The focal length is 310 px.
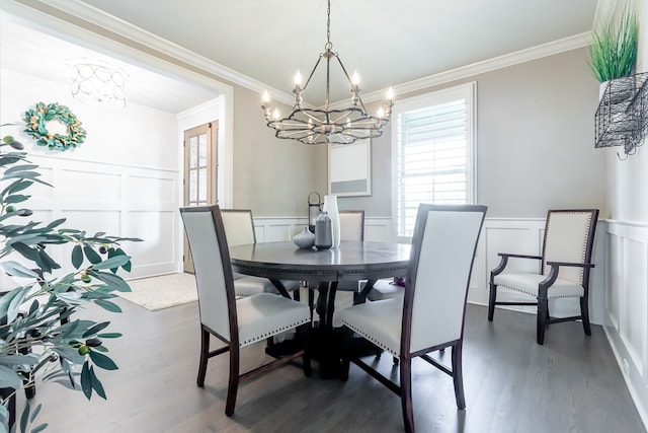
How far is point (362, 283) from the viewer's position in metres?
2.83

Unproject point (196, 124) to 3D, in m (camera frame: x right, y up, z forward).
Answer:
(-2.01, 1.46, 4.92)

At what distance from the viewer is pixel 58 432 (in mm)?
1407

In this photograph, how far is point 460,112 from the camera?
348 cm

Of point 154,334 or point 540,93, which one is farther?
point 540,93

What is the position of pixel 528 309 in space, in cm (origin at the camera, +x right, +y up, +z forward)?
(200, -91, 303)

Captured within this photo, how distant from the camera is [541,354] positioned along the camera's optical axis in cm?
215

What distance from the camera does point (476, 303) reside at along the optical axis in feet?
11.0

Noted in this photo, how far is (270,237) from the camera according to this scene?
413cm

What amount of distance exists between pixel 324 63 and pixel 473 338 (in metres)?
2.97

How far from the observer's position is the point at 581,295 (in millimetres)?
2422

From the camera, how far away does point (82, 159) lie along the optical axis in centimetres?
413

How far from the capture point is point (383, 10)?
2.47 meters

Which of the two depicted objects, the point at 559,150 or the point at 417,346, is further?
the point at 559,150

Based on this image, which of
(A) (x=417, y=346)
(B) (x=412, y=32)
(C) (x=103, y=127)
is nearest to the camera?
(A) (x=417, y=346)

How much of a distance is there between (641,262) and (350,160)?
319 centimetres

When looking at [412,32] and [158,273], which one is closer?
[412,32]

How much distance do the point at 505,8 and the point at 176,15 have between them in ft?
8.74

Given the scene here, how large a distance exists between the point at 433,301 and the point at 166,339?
2.10 m

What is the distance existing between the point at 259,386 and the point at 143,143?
14.4ft

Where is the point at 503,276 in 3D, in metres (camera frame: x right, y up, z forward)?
(1.59, -0.53, 2.75)

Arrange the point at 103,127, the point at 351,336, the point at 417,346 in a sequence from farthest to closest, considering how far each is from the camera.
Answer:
the point at 103,127 > the point at 351,336 > the point at 417,346

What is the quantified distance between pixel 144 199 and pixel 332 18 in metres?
3.86
